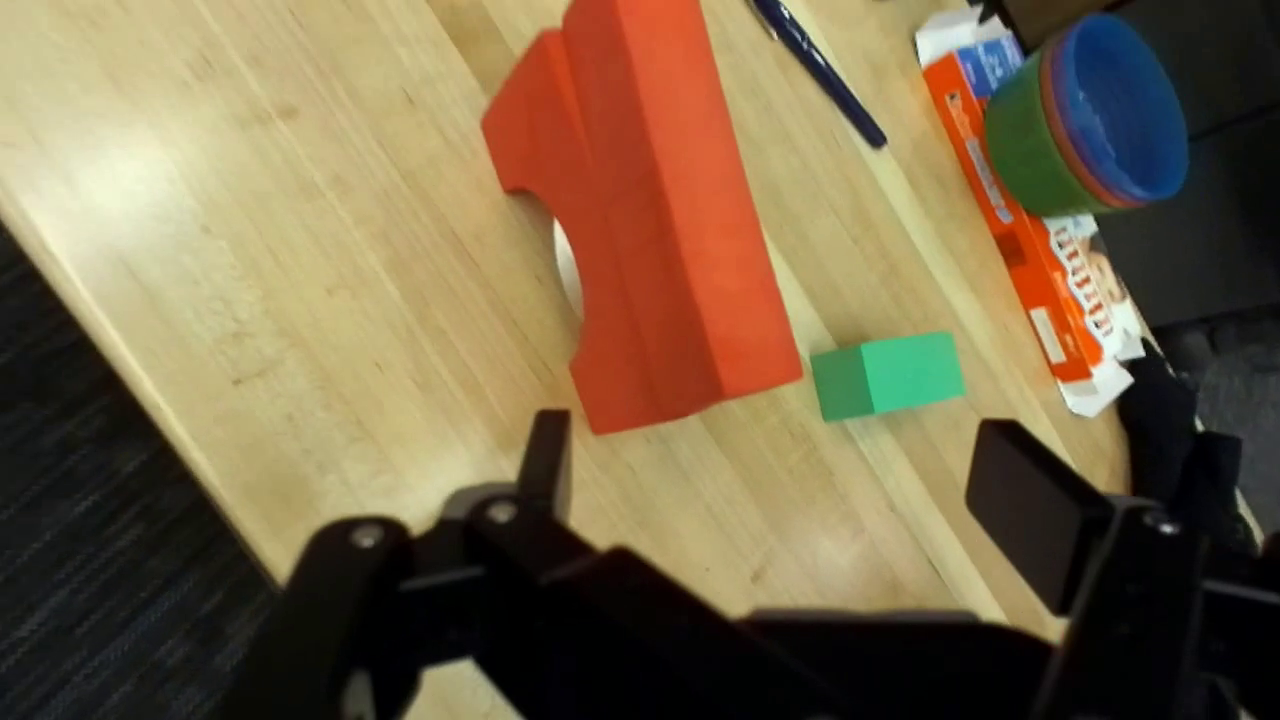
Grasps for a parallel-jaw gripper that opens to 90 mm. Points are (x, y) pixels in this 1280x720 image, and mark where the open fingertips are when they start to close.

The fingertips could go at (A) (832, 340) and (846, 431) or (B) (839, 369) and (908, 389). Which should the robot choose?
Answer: A

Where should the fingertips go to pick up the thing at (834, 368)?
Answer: [[863, 329], [886, 430]]

